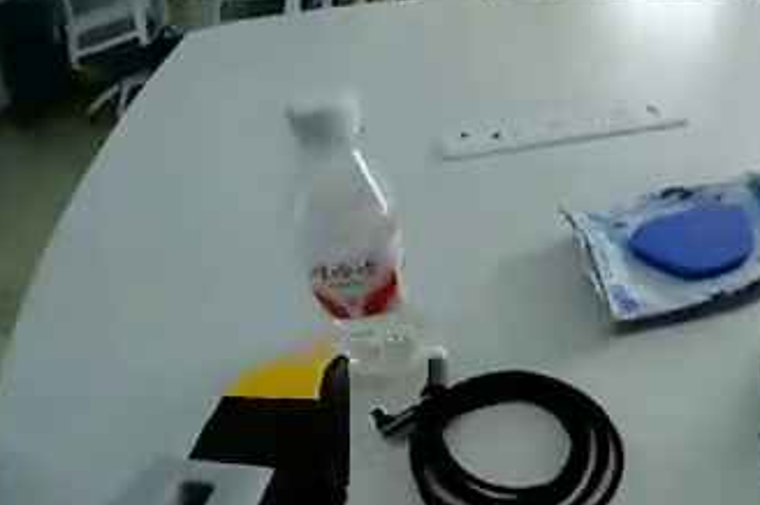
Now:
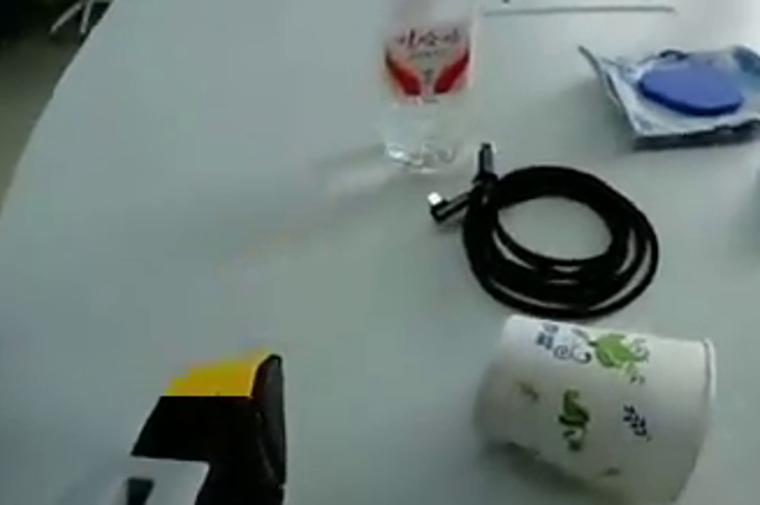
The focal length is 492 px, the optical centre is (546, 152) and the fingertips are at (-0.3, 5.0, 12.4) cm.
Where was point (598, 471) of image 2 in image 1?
out of view
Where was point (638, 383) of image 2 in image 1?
out of view
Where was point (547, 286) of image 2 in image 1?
out of view
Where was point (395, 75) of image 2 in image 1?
[322, 301]
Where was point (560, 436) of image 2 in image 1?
out of view
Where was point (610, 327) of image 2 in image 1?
out of view
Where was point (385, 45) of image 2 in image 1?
[310, 273]
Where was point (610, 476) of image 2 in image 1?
out of view
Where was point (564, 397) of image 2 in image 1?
out of view
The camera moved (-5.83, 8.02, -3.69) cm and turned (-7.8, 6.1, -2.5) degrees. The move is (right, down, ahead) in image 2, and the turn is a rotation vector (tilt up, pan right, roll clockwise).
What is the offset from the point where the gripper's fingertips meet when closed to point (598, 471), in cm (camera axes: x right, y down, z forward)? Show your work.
Same point in image 1: out of view, so can't triangulate
Depth by eye ≈ 15.0 cm
Right of the camera ≈ 1.9 cm
Down from the camera ≈ 11.6 cm
From the fingertips = (right, down, depth) − fingertips = (1.9, 11.6, 15.0) − (-0.3, 5.0, 12.4) = (2.2, 6.6, 2.6) cm
Would the fingertips close on that exact spot? no
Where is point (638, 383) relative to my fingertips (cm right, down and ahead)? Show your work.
Same point in image 1: out of view, so can't triangulate
Depth by eye ≈ 16.2 cm
Right of the camera ≈ 3.3 cm
Down from the camera ≈ 8.4 cm
From the fingertips = (right, down, depth) − fingertips = (3.3, 8.4, 16.2) − (-0.3, 5.0, 12.4) = (3.6, 3.4, 3.8) cm
Would the fingertips close on that exact spot? no
